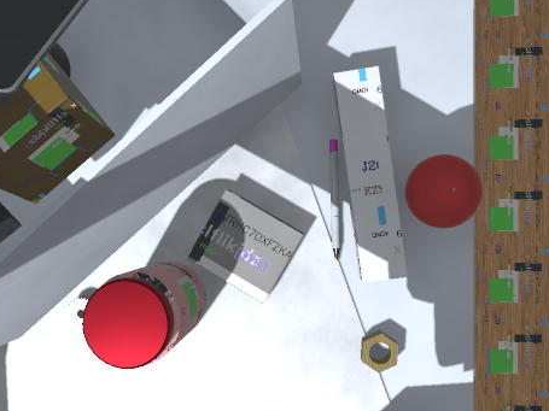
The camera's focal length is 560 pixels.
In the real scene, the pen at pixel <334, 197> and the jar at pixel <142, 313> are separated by 21 cm, point to point.
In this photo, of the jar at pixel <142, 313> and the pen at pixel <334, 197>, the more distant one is the pen.
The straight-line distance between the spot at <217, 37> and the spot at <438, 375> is 39 cm.
